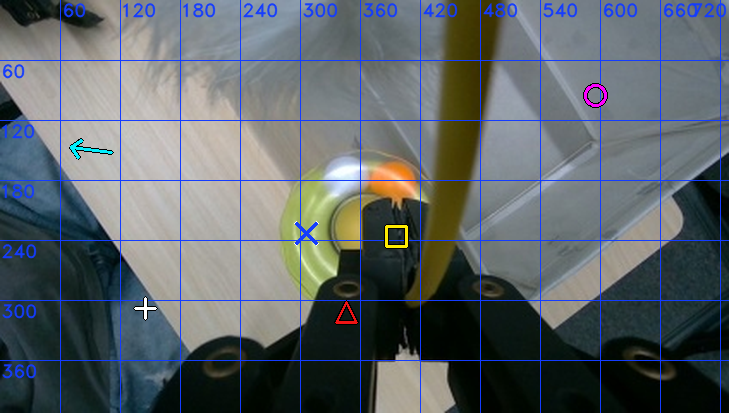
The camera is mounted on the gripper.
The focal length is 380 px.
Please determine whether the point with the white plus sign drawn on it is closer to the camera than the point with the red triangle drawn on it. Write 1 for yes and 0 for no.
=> 0
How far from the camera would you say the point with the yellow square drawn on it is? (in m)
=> 0.094
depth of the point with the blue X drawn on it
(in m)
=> 0.168
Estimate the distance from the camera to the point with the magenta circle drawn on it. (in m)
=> 0.435
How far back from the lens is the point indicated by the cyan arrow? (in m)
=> 0.415
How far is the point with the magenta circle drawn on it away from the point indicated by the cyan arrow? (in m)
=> 0.603
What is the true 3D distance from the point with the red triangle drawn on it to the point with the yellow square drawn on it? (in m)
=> 0.031
